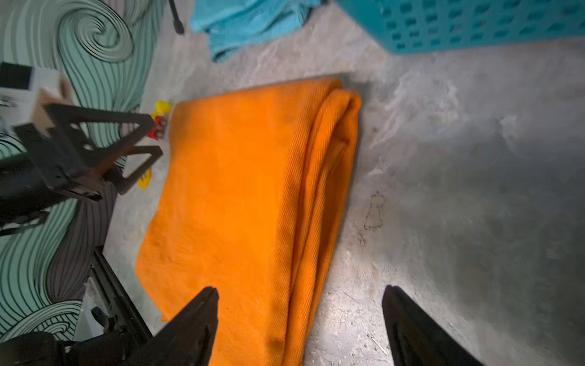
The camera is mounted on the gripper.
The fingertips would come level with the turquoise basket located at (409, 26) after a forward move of 9.1 centimeters.
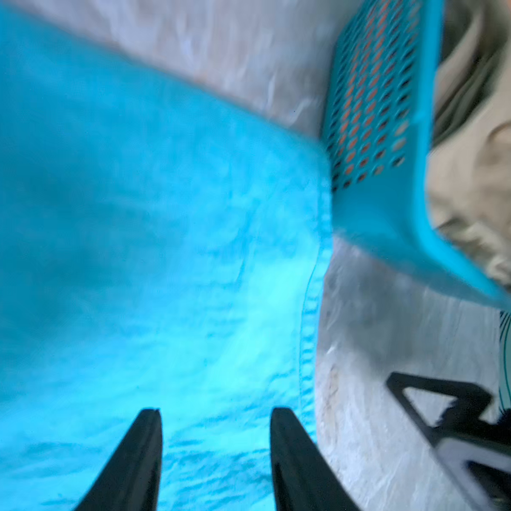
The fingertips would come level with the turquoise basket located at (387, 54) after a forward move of 19.5 centimeters.
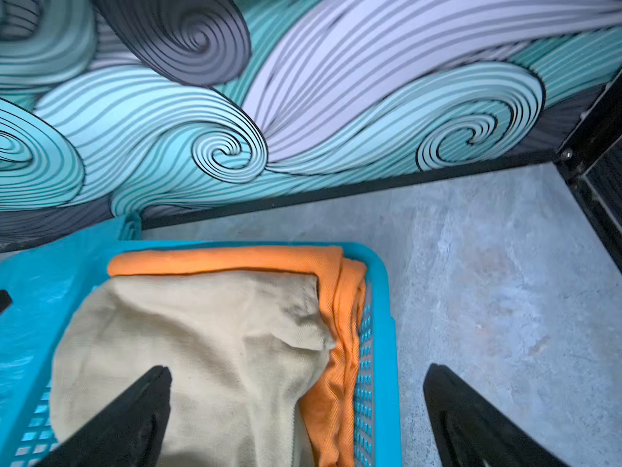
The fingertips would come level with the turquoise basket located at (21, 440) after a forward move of 7.2 centimeters.
